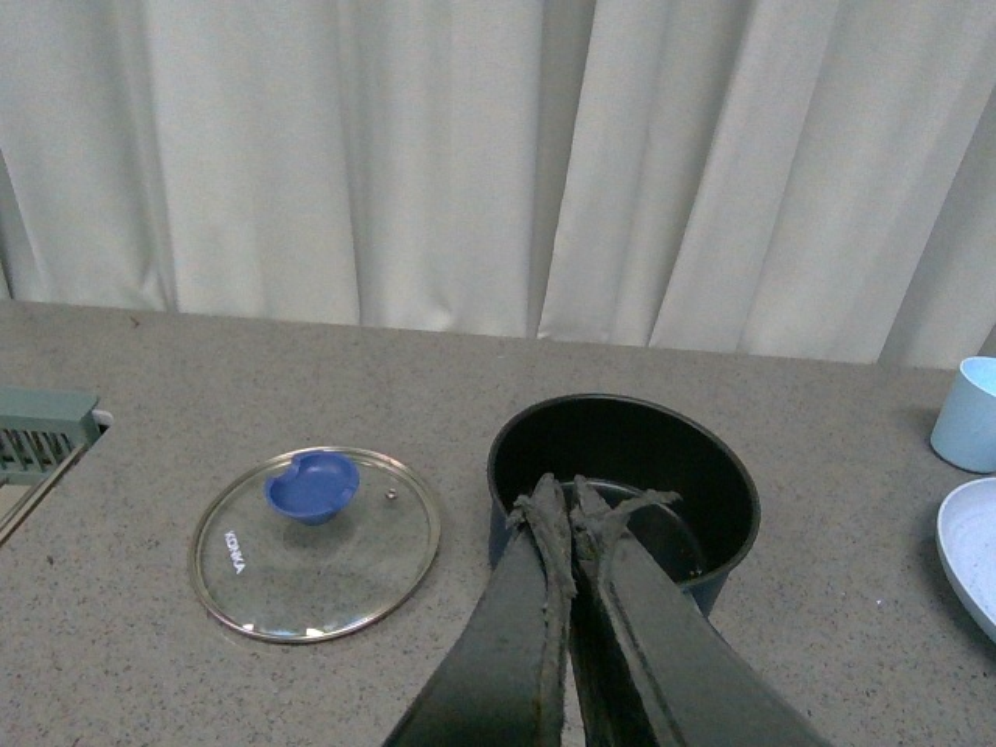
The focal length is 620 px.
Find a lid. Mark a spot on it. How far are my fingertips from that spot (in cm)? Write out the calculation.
Where the fingertips would meet: at (552, 514), depth ≈ 10.2 cm
Lid: at (285, 579), depth ≈ 41.1 cm
Forward = object depth - fingertip depth = 41.1 - 10.2 = 30.9 cm
Right of the fingertips ≈ -15.0 cm
Down from the fingertips ≈ 10.9 cm
Total distance = √(forward² + right² + down²) = √(30.9² + (-15.0)² + 10.9²) = 36.0 cm
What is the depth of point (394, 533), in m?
0.447
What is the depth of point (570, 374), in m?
0.638
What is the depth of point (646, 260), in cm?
64.3
